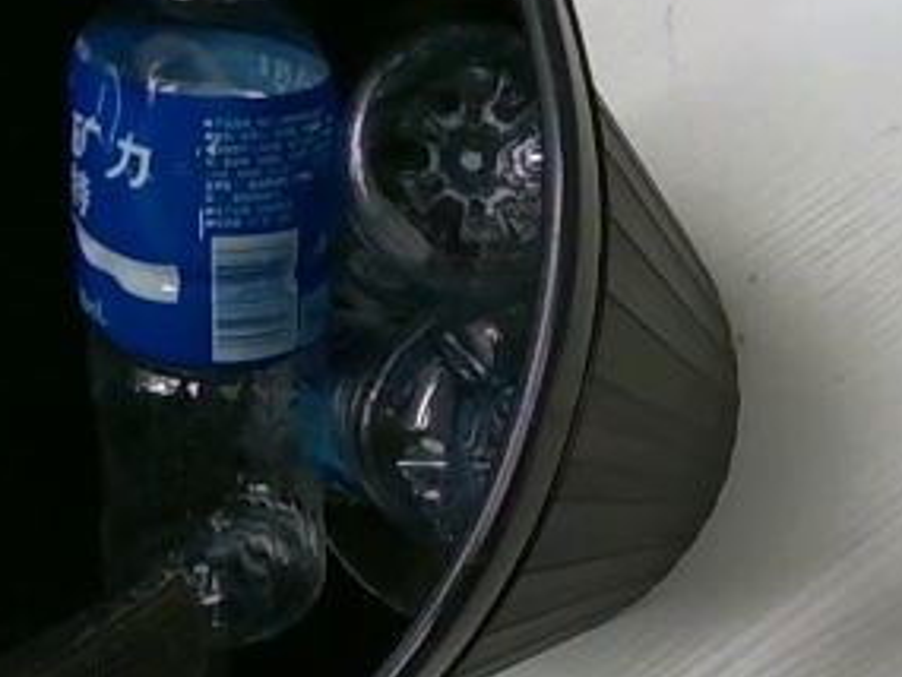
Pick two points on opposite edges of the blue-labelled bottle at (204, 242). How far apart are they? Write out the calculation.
True span ≈ 5.9 cm
Endpoints: (77, 242), (330, 242)
Span in the image = 330 − 77 = 253 px
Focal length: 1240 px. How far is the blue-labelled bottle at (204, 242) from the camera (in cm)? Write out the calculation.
Distance from the camera = focal length × true span ÷ span in the image = 1240 × 5.9 ÷ 253 = 28.9 cm
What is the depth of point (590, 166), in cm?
19.9
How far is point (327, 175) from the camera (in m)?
0.296
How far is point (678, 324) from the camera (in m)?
0.330
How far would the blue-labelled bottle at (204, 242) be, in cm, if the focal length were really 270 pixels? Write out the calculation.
Distance from the camera = focal length × true span ÷ span in the image = 270 × 5.9 ÷ 253 = 6.3 cm
